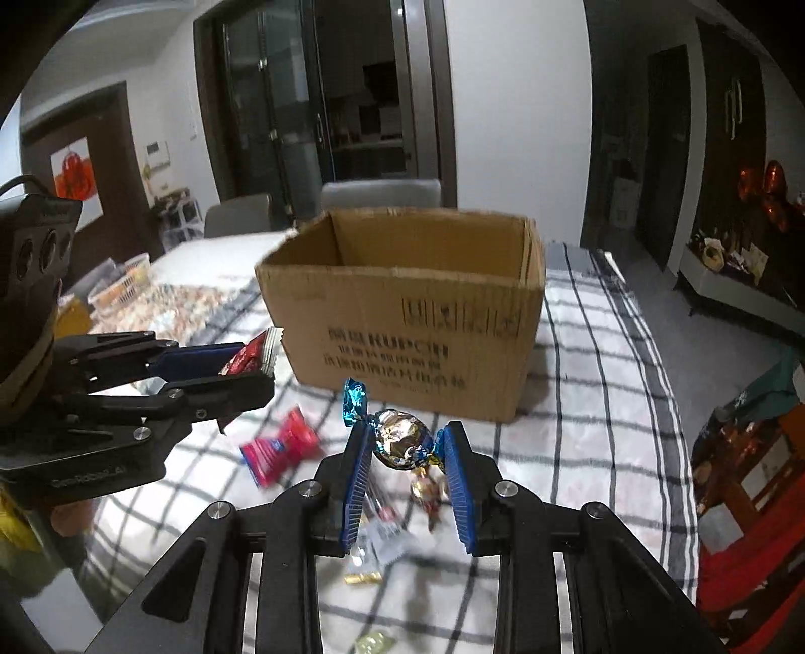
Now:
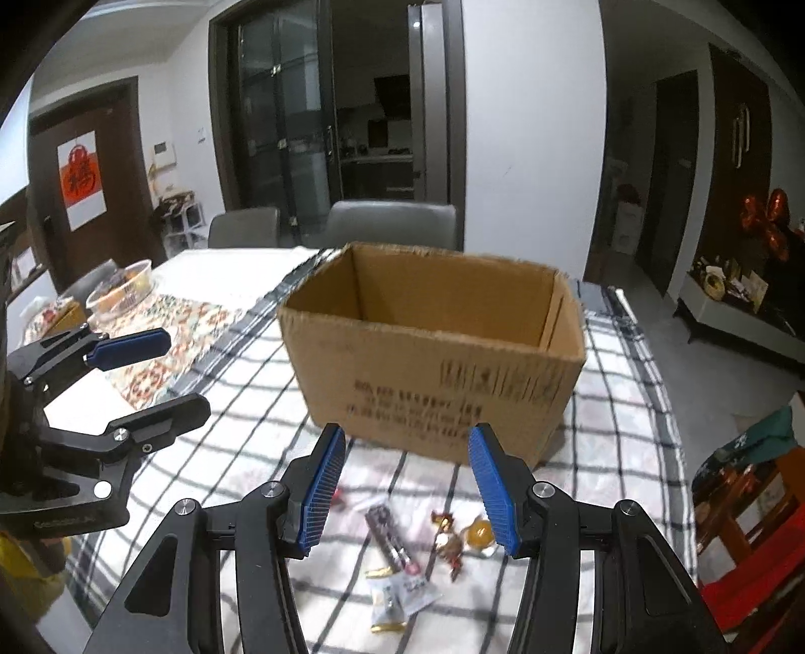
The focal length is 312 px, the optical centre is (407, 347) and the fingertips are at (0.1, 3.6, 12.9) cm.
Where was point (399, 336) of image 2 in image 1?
[361, 277]
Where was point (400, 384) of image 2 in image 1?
[368, 326]
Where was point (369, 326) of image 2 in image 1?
[334, 270]
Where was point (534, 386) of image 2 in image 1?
[494, 319]
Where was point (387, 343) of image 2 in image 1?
[351, 286]
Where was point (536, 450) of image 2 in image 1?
[511, 392]
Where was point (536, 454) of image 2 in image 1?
[512, 397]
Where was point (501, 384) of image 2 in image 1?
[462, 319]
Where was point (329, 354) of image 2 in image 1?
[303, 304]
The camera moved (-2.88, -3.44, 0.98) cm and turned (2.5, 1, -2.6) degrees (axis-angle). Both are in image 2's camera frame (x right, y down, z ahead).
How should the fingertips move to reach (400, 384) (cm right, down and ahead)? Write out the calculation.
Same point in image 1: (368, 326)
Lens distortion: small
Corrected for the turn = (368, 326) rotated by (-2.5, -1, 2.6) degrees = (363, 338)
Disparity in y = 338 - 384 = -46 px
Pixels from centre = 338 - 347 = -9 px
Depth = (focal length * move down - pixels from centre * move ahead) / disparity = (312 * (-3.44) - (-9) * 0.98) / (-46) = (-1073.28 - (-8.82)) / (-46) = -1064.46 / (-46) = 23.1 cm
Right of the camera = (x - centre x) * depth / focal length = (400 - 407) * 23.1 / 312 = -0.5 cm
Down from the camera = (y - centre y) * depth / focal length = (384 - 347) * 23.1 / 312 = 2.7 cm
Offset = (right, down, depth) - fingertips = (-0.5, 2.7, 23.1) - (0.1, 3.6, 12.9) = (-0.6, -0.9, 10.2) cm
Between the fingers? no
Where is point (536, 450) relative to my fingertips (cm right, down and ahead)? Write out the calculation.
Same point in image 1: (511, 392)
Lens distortion: too large to triangulate
Depth ≈ 23.5 cm
Right of the camera ≈ 10.9 cm
Down from the camera ≈ 8.6 cm
Offset = (right, down, depth) - fingertips = (10.9, 8.6, 23.5) - (0.1, 3.6, 12.9) = (10.8, 5.0, 10.6) cm
Between the fingers? no
